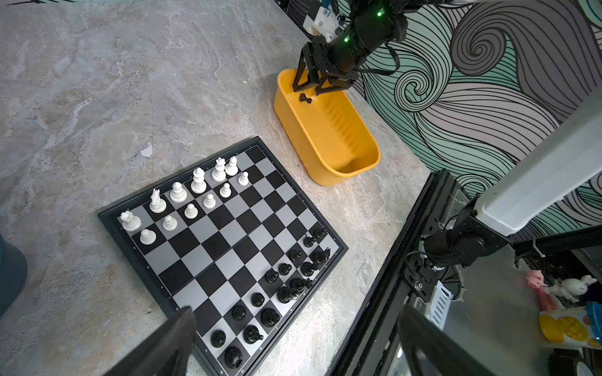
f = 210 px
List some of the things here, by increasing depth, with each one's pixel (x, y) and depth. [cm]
black chess piece: [233, 356], 23.1 cm
black chess piece: [218, 337], 23.8 cm
black chess piece: [251, 334], 24.4 cm
white chess piece: [148, 237], 24.7 cm
black chess piece: [239, 312], 24.8 cm
white chess piece: [131, 222], 24.8 cm
black chess piece: [269, 317], 25.6 cm
black chess piece: [257, 299], 25.9 cm
white chess piece: [170, 223], 26.1 cm
white chess piece: [158, 205], 26.7 cm
white chess piece: [191, 212], 27.5 cm
white chess piece: [177, 194], 28.0 cm
chessboard: [230, 237], 29.5 cm
white chess piece: [198, 186], 29.9 cm
white chess piece: [219, 174], 31.4 cm
white chess piece: [231, 169], 32.8 cm
white chess piece: [243, 180], 33.0 cm
yellow plastic bin: [334, 144], 48.9 cm

